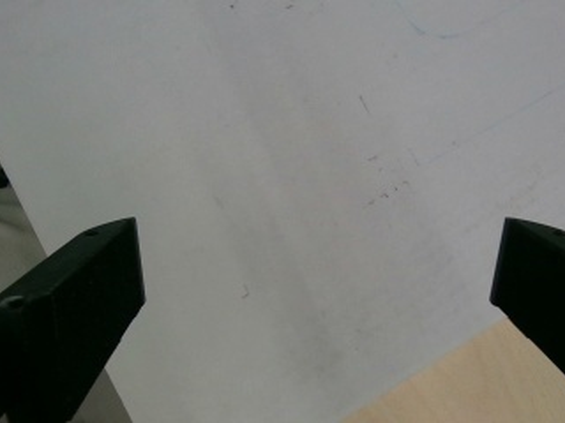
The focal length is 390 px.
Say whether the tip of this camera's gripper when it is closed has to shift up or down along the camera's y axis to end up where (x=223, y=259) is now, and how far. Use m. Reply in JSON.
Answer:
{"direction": "down", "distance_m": 0.026}

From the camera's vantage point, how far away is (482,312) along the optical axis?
10.63 inches

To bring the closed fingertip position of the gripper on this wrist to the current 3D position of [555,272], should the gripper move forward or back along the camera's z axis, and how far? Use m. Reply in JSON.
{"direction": "back", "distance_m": 0.034}

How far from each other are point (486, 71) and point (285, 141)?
164 mm

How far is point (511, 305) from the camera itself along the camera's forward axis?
0.301ft

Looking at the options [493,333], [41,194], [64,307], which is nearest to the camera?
[64,307]

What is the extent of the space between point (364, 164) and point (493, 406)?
19.9 centimetres

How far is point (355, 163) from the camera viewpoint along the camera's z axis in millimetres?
272

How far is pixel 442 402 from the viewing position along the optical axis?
0.274m

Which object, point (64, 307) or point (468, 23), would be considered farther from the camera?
point (468, 23)

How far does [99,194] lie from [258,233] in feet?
0.356

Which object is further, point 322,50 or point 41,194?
point 322,50

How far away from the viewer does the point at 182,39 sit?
10.58 inches

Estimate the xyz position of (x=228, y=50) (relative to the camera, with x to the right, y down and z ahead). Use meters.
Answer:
(-0.038, -0.115, 0.271)

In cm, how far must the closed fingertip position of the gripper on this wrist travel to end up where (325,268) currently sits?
15.5

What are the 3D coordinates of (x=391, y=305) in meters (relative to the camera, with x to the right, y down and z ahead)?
(0.075, 0.065, 0.265)

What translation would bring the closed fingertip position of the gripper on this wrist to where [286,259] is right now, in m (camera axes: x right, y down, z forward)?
(-0.006, 0.027, 0.149)

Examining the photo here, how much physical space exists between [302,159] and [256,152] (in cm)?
3.2

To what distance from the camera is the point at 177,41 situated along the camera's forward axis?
0.880 ft

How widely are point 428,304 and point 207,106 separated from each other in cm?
20.6

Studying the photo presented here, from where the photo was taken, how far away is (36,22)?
0.855ft

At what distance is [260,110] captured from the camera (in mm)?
269

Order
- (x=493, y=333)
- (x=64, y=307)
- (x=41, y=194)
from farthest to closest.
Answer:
(x=493, y=333), (x=41, y=194), (x=64, y=307)

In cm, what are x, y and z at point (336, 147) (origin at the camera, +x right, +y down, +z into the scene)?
(3.8, -4.6, 27.2)

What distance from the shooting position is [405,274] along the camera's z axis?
268 mm

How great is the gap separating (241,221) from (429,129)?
0.499ft

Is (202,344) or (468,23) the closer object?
(202,344)
